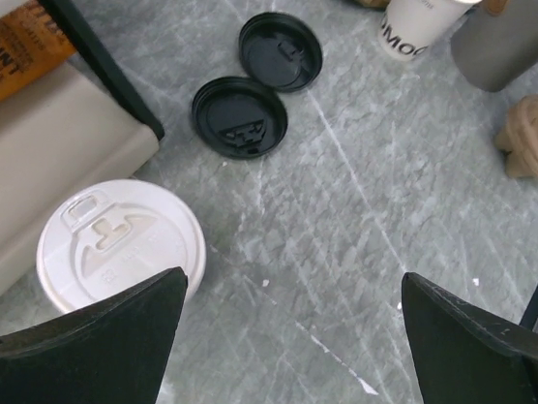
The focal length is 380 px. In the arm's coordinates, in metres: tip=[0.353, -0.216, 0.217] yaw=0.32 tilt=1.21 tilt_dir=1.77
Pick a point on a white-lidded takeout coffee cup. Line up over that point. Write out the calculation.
White-lidded takeout coffee cup: at (120, 247)
Where the gripper would land: (231, 321)
Gap right in the image ≈ -0.077 m
Gap up in the image ≈ 0.028 m
Image right, in the arm's axes = (cos(yaw), sin(yaw)) = (cos(0.32), sin(0.32)) = (0.949, 0.315)
Image up, in the arm's axes = (-sin(yaw), cos(yaw)) = (-0.315, 0.949)
Move = gap right · image right + gap up · image up = -0.077 · (0.949, 0.315) + 0.028 · (-0.315, 0.949) = (-0.082, 0.002) m
Goal = tip + move = (0.353, -0.216) + (-0.082, 0.002) = (0.271, -0.214) m
Length of the move = √((-0.082)² + 0.002²) = 0.082 m
Already lined up (within 0.02 m)? 0.082 ≥ 0.02, so no
